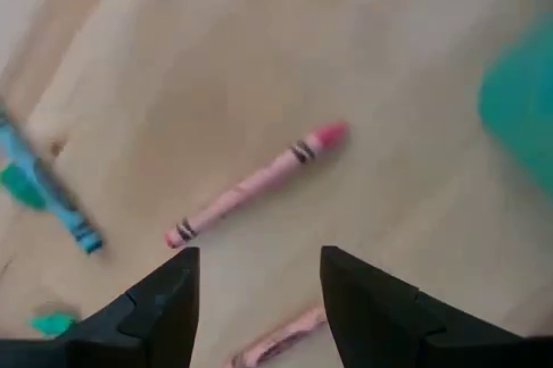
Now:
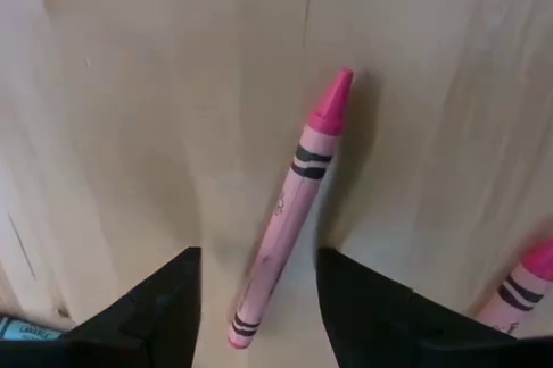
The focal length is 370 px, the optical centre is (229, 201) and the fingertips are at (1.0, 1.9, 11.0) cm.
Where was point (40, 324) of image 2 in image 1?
[28, 143]
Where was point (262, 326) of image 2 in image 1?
[202, 237]
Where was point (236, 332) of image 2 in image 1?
[177, 232]
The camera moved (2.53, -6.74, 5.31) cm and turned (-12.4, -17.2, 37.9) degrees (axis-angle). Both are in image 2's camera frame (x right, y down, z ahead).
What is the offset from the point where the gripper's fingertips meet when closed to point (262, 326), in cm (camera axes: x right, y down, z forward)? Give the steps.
Match in image 1: (202, 237)
Lens distortion: small
Corrected for the turn = (202, 237) rotated by (12.4, 17.2, -37.9) degrees = (309, 134)
Parallax in y = 134 − 326 = -192 px
Pixels from centre = 134 − 201 = -67 px
Depth = (focal length × move down − pixels from centre × move ahead) / parallax = (370 × (-6.74) − (-67) × 5.31) / (-192) = (-2493.8 − (-355.77)) / (-192) = -2138.03 / (-192) = 11.1 cm
Right of the camera = (x − centre x) × depth / focal length = (262 − 229) × 11.1 / 370 = 1.0 cm
Down from the camera = (y − centre y) × depth / focal length = (326 − 201) × 11.1 / 370 = 3.8 cm
From the fingertips = (right, down, depth) − fingertips = (1.0, 3.8, 11.1) − (1.0, 1.9, 11.0) = (0.0, 1.9, 0.1) cm
Between the fingers? maybe
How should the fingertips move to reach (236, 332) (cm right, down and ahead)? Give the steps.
Match in image 1: (177, 232)
Lens distortion: small
Corrected for the turn = (177, 232) rotated by (12.4, 17.2, -37.9) degrees = (286, 146)
Parallax in y = 146 − 332 = -186 px
Pixels from centre = 146 − 201 = -55 px
Depth = (focal length × move down − pixels from centre × move ahead) / parallax = (370 × (-6.74) − (-55) × 5.31) / (-186) = (-2493.8 − (-292.05)) / (-186) = -2201.75 / (-186) = 11.8 cm
Right of the camera = (x − centre x) × depth / focal length = (236 − 229) × 11.8 / 370 = 0.2 cm
Down from the camera = (y − centre y) × depth / focal length = (332 − 201) × 11.8 / 370 = 4.2 cm
From the fingertips = (right, down, depth) − fingertips = (0.2, 4.2, 11.8) − (1.0, 1.9, 11.0) = (-0.8, 2.3, 0.8) cm
Between the fingers? no
